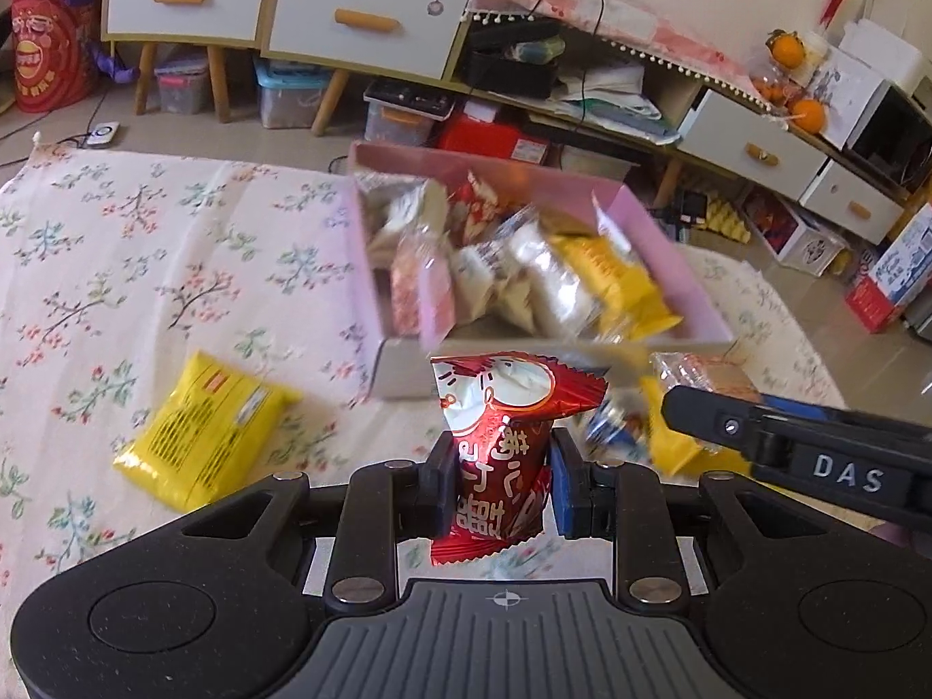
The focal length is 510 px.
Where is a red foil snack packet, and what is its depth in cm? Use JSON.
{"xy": [500, 448], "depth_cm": 12.1}
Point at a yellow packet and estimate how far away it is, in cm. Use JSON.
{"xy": [197, 430], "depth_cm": 19.1}
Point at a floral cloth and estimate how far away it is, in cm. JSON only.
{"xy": [99, 258], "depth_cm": 25.1}
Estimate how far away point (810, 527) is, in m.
0.073
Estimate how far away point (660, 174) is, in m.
1.383
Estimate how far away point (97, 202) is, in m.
0.276
